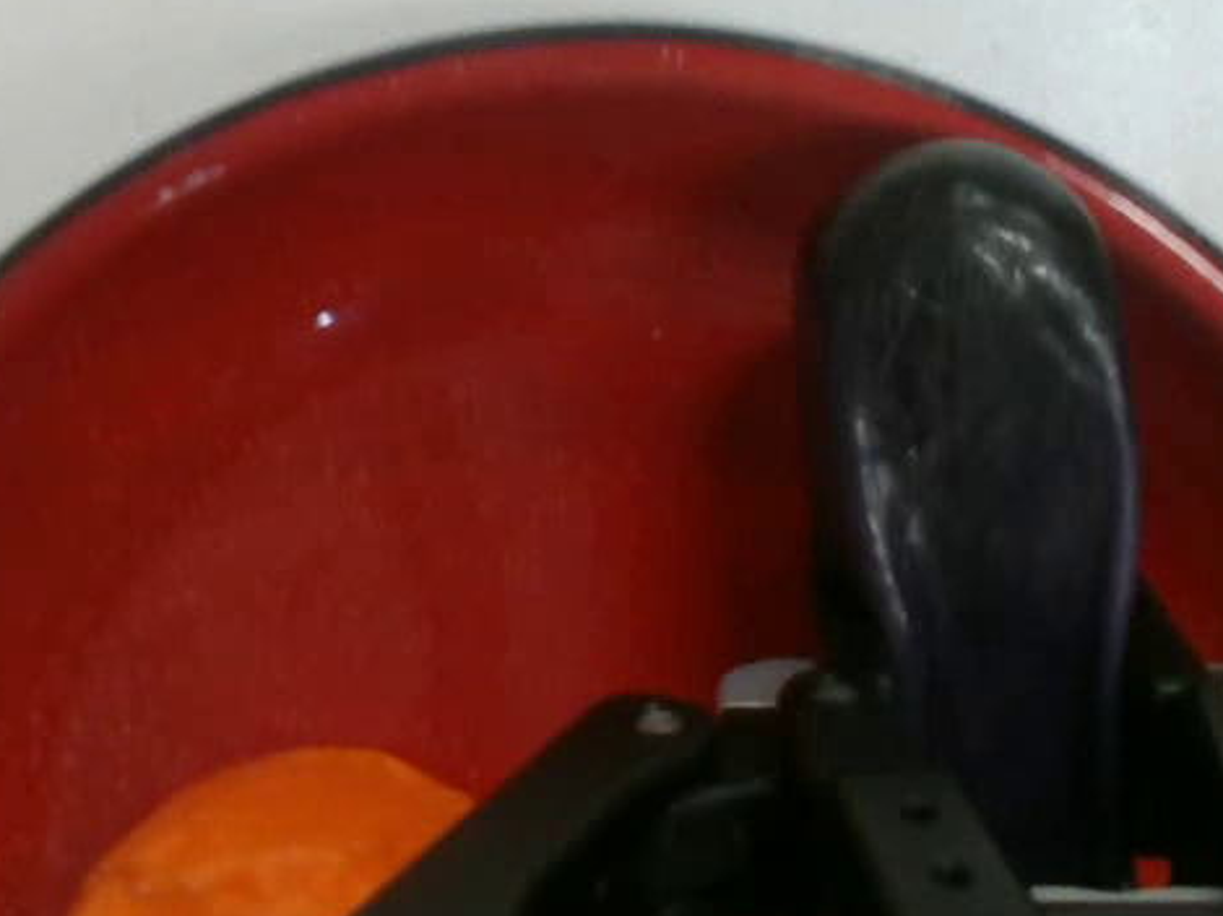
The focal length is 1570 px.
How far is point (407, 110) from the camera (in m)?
0.232
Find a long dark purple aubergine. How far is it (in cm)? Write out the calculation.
Pixel: (969, 428)
Edges: (821, 530), (1135, 503)
Span in pixels = √((1135 - 821)² + (530 - 503)²) = 315 px
Actual span ≈ 3.2 cm
Distance = focal length · actual span / span in pixels = 1570 · 3.2 / 315 = 15.9 cm
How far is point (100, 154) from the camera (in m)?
0.261
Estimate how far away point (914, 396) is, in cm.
16.1
